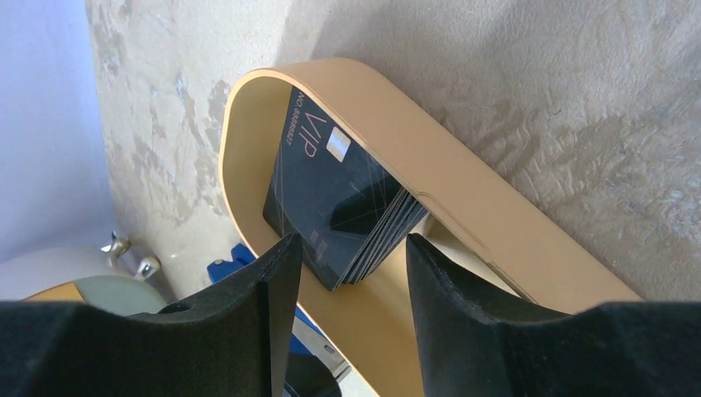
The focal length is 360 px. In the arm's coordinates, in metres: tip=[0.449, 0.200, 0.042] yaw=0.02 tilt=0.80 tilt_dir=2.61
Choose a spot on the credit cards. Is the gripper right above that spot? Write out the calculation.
Credit cards: pixel (339, 203)
Where the gripper would land: (353, 241)
Error right in the picture ≈ -0.003 m
Error up in the picture ≈ 0.019 m
Picture right, in the arm's axes = (cos(yaw), sin(yaw)) = (cos(0.02), sin(0.02)) = (1.000, 0.020)
Picture up, in the arm's axes = (-sin(yaw), cos(yaw)) = (-0.020, 1.000)
Move = error right × picture right + error up × picture up = -0.003 × (1.000, 0.020) + 0.019 × (-0.020, 1.000) = (-0.003, 0.019) m
Target = tip + move = (0.449, 0.200) + (-0.003, 0.019) = (0.446, 0.219) m
Distance to move = √((-0.003)² + 0.019²) = 0.019 m
Lined up (within 0.02 m)? 0.019 < 0.02, so yes
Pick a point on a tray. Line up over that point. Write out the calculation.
Tray: pixel (463, 208)
Where the gripper would land: (353, 241)
Error right in the picture ≈ 0.048 m
Error up in the picture ≈ 0.037 m
Picture right, in the arm's axes = (cos(yaw), sin(yaw)) = (cos(0.02), sin(0.02)) = (1.000, 0.020)
Picture up, in the arm's axes = (-sin(yaw), cos(yaw)) = (-0.020, 1.000)
Move = error right × picture right + error up × picture up = 0.048 × (1.000, 0.020) + 0.037 × (-0.020, 1.000) = (0.047, 0.038) m
Target = tip + move = (0.449, 0.200) + (0.047, 0.038) = (0.496, 0.238) m
Distance to move = √(0.047² + 0.038²) = 0.060 m
Lined up to begin with (within 0.02 m)? 0.060 ≥ 0.02, so no
